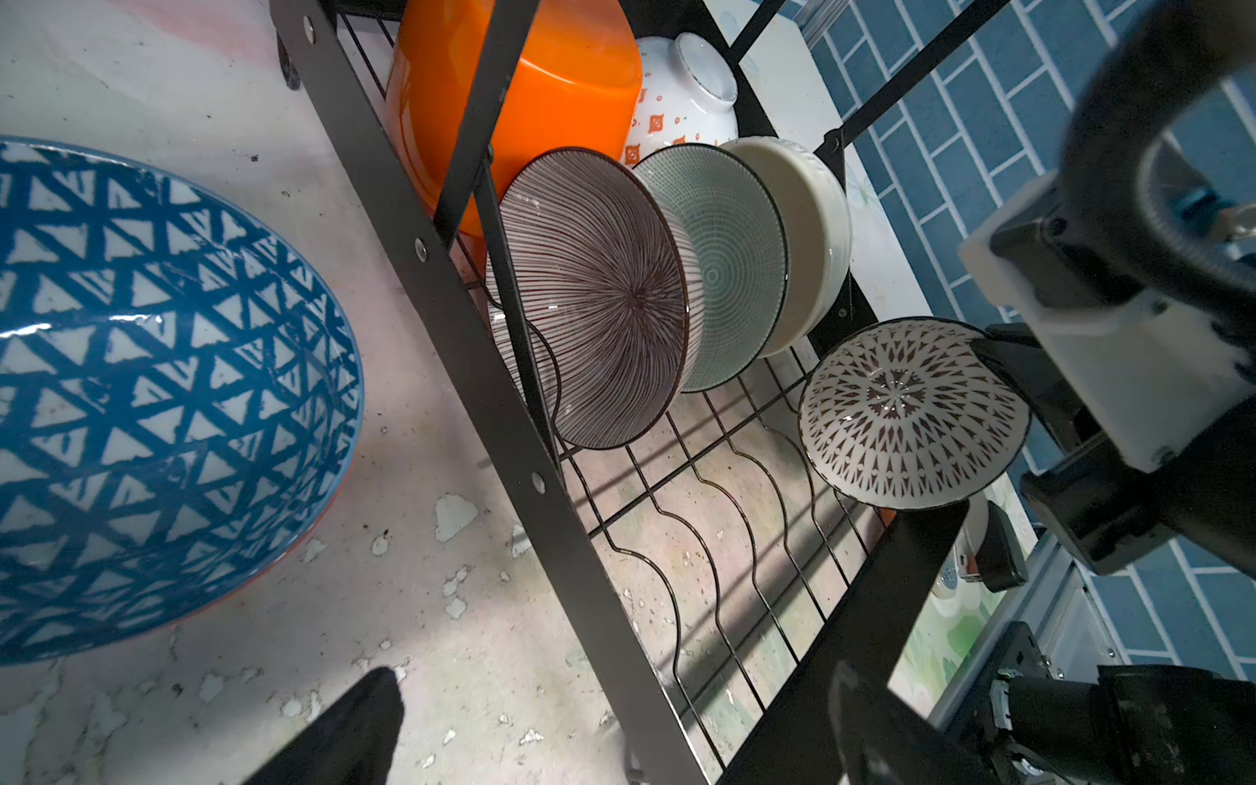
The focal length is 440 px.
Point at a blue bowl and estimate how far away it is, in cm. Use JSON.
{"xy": [157, 380], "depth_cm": 14.6}
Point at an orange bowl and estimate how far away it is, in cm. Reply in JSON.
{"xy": [530, 89], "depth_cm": 17.0}
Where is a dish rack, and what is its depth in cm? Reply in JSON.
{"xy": [479, 367], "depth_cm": 16.8}
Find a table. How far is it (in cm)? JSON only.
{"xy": [441, 612], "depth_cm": 19.1}
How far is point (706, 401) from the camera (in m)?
0.304
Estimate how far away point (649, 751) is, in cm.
16.7
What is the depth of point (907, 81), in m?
0.255
